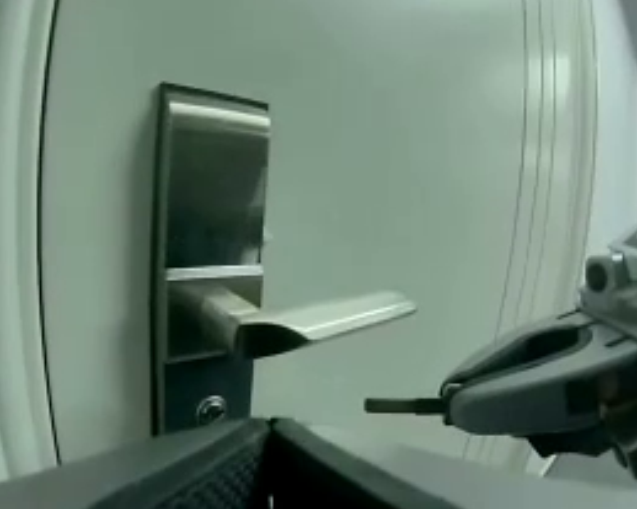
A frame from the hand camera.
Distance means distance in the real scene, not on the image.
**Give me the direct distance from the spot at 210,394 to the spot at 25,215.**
15.3cm

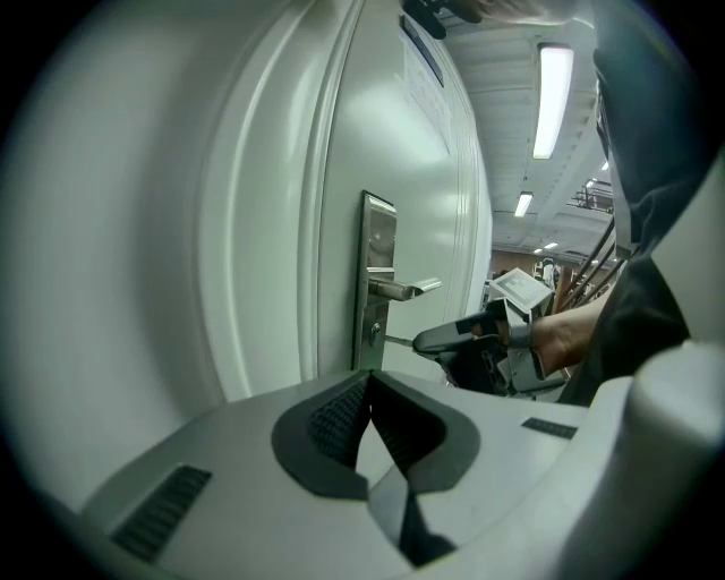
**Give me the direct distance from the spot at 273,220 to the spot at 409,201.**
26.8cm

